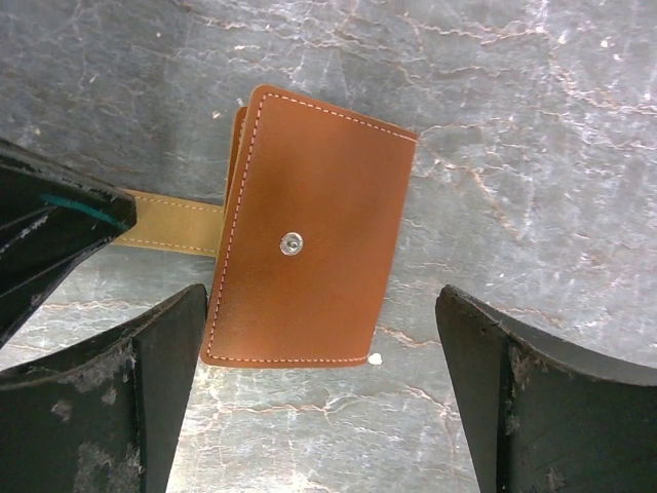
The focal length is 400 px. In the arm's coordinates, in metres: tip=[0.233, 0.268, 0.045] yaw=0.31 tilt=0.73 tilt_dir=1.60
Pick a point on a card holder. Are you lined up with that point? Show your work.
Card holder: pixel (308, 247)
Where the gripper would land, going straight down: (314, 286)
Error right in the image ≈ -0.003 m
Error up in the image ≈ 0.017 m
Image right, in the arm's axes = (cos(yaw), sin(yaw)) = (cos(0.31), sin(0.31)) = (0.952, 0.305)
Image up, in the arm's axes = (-sin(yaw), cos(yaw)) = (-0.305, 0.952)
Move = error right × image right + error up × image up = -0.003 × (0.952, 0.305) + 0.017 × (-0.305, 0.952) = (-0.008, 0.015) m
Target = tip + move = (0.233, 0.268) + (-0.008, 0.015) = (0.225, 0.283) m
Length of the move = √((-0.008)² + 0.015²) = 0.017 m
Lined up (within 0.02 m)? 0.017 < 0.02, so yes
